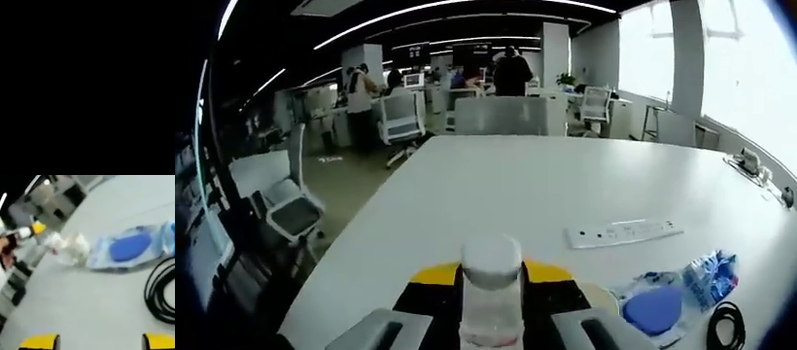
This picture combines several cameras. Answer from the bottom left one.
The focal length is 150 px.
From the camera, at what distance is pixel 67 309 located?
36.7cm

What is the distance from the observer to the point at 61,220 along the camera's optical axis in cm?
428.6

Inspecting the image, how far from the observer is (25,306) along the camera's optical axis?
0.557 meters

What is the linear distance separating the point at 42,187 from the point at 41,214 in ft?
2.613

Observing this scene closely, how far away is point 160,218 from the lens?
0.342 meters

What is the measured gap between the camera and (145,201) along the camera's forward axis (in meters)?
0.447

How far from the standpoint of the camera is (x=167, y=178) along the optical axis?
1.481 ft

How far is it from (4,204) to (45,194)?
53.27 inches

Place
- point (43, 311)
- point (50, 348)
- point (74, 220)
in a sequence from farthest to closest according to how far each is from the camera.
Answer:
point (74, 220), point (43, 311), point (50, 348)

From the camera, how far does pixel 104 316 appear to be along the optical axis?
275 mm

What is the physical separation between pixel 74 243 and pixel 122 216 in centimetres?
19.7

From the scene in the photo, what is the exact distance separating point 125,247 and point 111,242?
6.0 centimetres

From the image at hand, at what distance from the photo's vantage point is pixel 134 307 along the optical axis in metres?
0.244

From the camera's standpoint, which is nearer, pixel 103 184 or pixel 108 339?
pixel 108 339

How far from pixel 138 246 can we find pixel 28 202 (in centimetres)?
455.9

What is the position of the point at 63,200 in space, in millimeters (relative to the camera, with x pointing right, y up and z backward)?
(-666, 1676, -3928)

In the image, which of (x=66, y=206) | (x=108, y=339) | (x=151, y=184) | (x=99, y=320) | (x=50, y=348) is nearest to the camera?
(x=50, y=348)

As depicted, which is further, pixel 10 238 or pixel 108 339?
pixel 10 238

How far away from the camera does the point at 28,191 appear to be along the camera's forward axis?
3923 mm

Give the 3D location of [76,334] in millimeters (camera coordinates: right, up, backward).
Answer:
(-24, -146, -292)

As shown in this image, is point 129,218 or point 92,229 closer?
point 129,218

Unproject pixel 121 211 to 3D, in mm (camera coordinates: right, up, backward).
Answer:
(116, 180, -513)

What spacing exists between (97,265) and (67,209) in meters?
3.994
